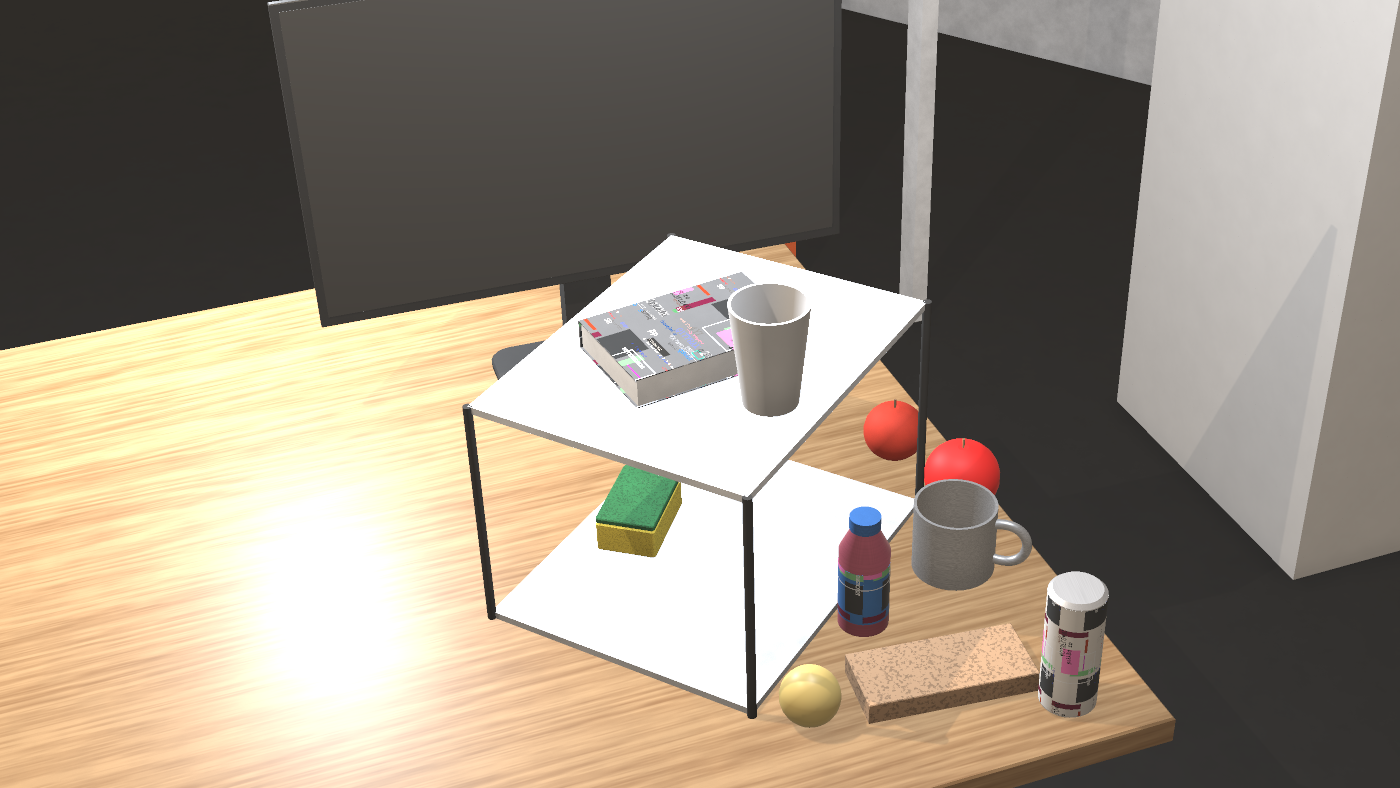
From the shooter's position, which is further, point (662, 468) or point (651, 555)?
point (651, 555)

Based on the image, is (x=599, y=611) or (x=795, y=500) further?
(x=795, y=500)

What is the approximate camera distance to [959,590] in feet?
6.167

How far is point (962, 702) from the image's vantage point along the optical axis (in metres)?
1.740

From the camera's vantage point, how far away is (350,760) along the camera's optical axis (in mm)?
1710

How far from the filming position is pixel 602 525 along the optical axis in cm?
191.9

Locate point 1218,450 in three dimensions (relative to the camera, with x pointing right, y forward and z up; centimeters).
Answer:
(90.1, 330.1, -9.8)

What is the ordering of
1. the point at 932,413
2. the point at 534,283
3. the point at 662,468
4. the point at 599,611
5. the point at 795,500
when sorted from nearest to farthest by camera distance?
the point at 662,468
the point at 599,611
the point at 795,500
the point at 534,283
the point at 932,413

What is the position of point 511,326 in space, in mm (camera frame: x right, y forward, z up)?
(-230, 2322, 82)

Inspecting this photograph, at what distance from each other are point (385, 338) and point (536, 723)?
2.345ft

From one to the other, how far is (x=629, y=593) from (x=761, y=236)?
0.505 m

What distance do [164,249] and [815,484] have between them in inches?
102.85

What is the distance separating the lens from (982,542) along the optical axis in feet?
6.086

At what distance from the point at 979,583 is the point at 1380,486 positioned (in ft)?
4.886

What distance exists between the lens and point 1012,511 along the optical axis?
334.7 cm

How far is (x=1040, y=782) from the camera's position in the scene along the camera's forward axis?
280.2 centimetres

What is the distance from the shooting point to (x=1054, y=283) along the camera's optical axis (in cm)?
399.4
